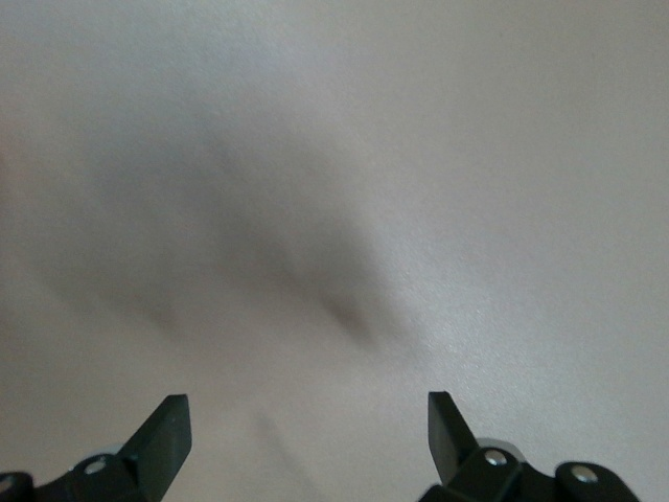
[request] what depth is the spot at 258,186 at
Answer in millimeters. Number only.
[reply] 203
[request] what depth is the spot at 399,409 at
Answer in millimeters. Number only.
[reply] 210
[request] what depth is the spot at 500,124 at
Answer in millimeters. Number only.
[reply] 203
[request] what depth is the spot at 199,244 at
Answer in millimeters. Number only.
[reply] 205
